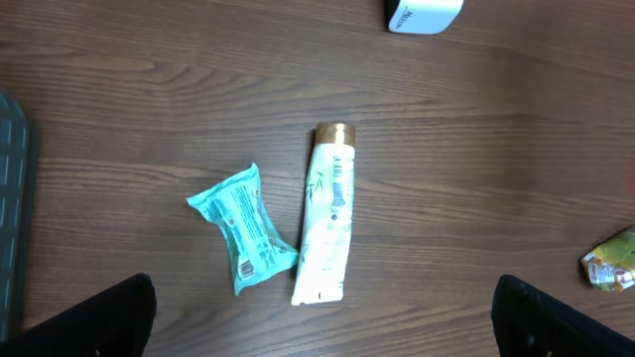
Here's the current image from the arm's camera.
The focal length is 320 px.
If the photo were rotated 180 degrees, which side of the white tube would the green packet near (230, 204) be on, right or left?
right
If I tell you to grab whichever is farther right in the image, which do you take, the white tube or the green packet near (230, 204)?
the white tube
